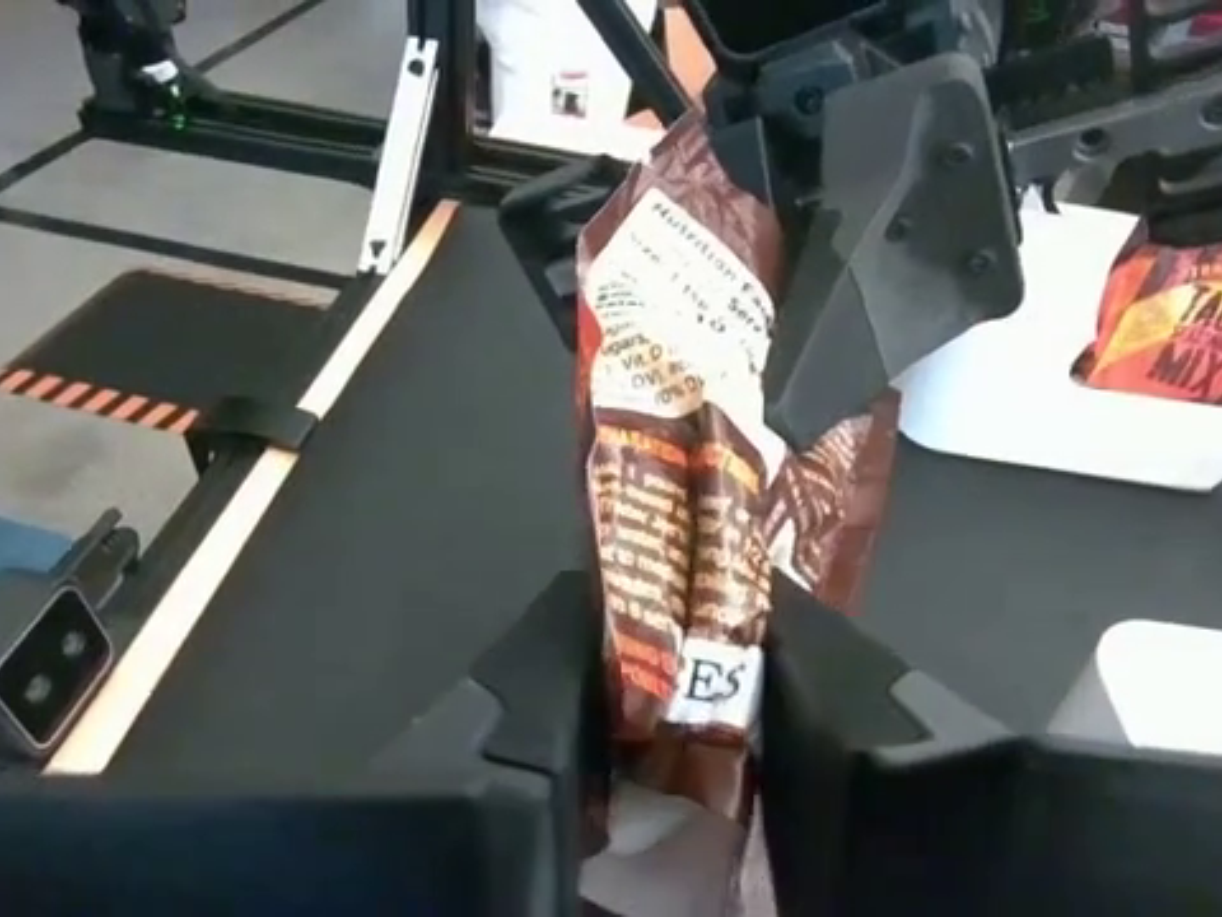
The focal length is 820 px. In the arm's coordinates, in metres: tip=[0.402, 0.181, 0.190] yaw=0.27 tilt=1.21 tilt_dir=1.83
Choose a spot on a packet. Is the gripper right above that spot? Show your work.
Packet: pixel (1207, 306)
Where the gripper would land: (643, 603)
Error right in the picture ~ 0.313 m
Error up in the picture ~ 0.286 m
Picture right, in the arm's axes = (cos(yaw), sin(yaw)) = (cos(0.27), sin(0.27)) = (0.964, 0.267)
Picture up, in the arm's axes = (-sin(yaw), cos(yaw)) = (-0.267, 0.964)
Move = error right * picture right + error up * picture up = 0.313 * (0.964, 0.267) + 0.286 * (-0.267, 0.964) = (0.225, 0.359) m
Goal = tip + move = (0.402, 0.181) + (0.225, 0.359) = (0.627, 0.540) m
Distance to move = sqrt(0.225**2 + 0.359**2) = 0.424 m
Lined up (within 0.02 m)? 0.424 >= 0.02, so no
